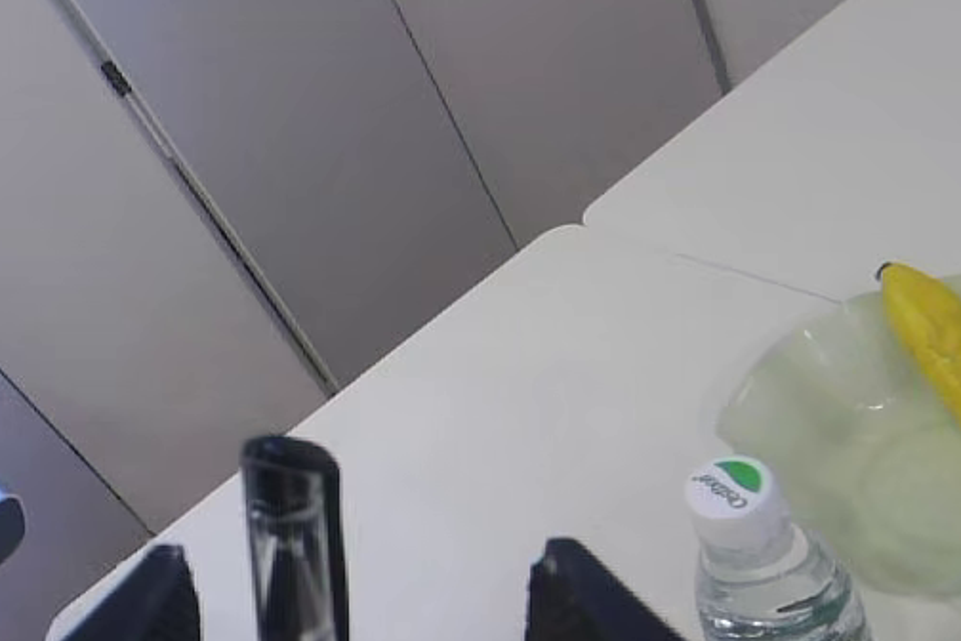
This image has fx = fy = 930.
In a Ken Burns effect going from the bottle cap near (738, 512) to the banana, does the view drift right or left?

right

Scanning this photo from top to bottom, which do you reach first, the bottle cap near (738, 512) or the banana?

the banana

After the wrist spins the camera half a turn around its viewing axis, where would the bottle cap near (738, 512) be relative to the banana: right or left?

right

Treated as a south-up map, would the banana lie to the south of the bottle cap near (738, 512)?

yes

Compared with the banana, does the bottle cap near (738, 512) need the focus ring turned more toward minimum focus?

yes

If someone said the bottle cap near (738, 512) is nearer the camera than the banana, would they be right or wrong?

right

